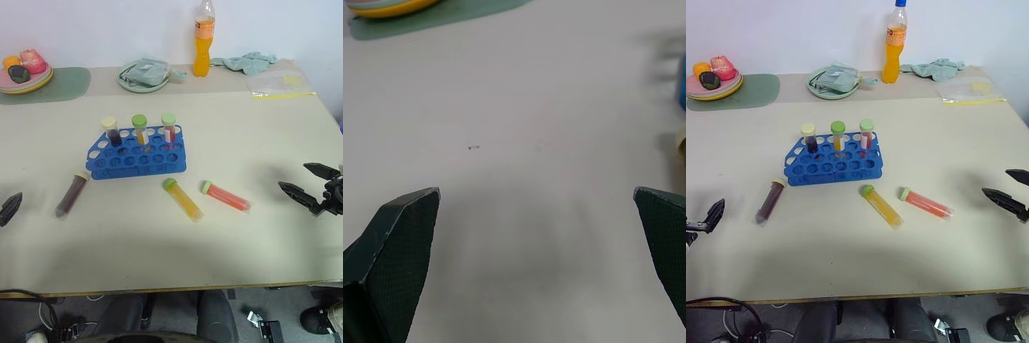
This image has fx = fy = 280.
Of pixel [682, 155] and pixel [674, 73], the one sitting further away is pixel [674, 73].
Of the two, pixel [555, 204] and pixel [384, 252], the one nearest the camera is pixel [384, 252].
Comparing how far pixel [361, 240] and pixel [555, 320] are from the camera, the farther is pixel [555, 320].
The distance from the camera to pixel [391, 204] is 77 millimetres.
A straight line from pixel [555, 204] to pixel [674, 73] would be 182 millimetres long.
